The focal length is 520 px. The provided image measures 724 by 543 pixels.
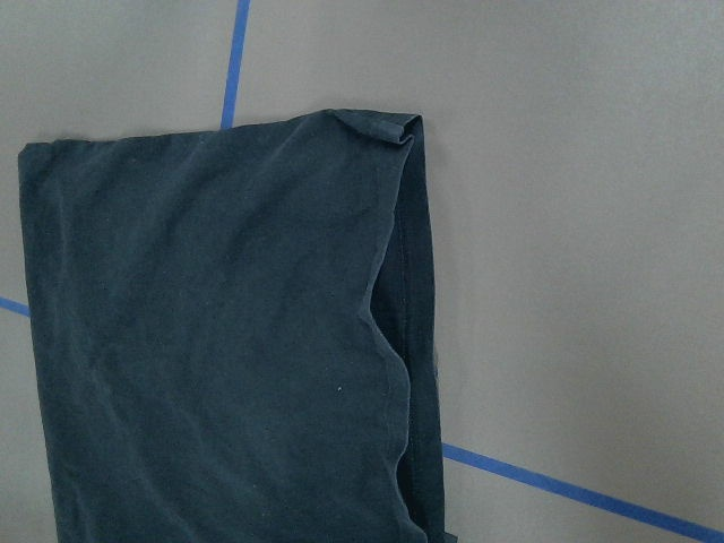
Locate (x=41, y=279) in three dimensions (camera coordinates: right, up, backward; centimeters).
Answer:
(-28.1, -0.9, -45.6)

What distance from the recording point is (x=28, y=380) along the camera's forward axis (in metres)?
0.485

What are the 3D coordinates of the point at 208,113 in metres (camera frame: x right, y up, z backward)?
(-0.118, 0.119, -0.398)

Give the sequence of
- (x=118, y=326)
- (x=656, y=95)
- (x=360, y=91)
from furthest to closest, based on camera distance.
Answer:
(x=118, y=326)
(x=360, y=91)
(x=656, y=95)

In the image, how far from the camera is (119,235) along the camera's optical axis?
0.422 m

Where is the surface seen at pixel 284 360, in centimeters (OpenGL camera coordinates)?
(-5.8, -6.6, -38.4)

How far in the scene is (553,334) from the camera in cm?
33.0

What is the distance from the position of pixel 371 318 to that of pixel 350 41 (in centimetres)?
18.9

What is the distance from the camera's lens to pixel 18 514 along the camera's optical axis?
1.657ft

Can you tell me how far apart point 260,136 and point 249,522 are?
0.293 m

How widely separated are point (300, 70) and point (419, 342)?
0.680 ft

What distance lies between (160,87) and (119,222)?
0.366 feet

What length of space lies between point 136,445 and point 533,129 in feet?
1.280

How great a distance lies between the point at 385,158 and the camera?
352 millimetres

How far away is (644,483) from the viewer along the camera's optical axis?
320 millimetres

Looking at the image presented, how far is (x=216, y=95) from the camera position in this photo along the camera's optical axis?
39.4 cm

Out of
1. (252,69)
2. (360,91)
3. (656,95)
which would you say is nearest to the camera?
(656,95)

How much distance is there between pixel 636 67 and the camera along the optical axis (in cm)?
30.2

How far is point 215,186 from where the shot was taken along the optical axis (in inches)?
15.44

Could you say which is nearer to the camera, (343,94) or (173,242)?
(343,94)

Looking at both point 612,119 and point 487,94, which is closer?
point 612,119

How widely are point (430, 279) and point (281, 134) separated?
0.149 m
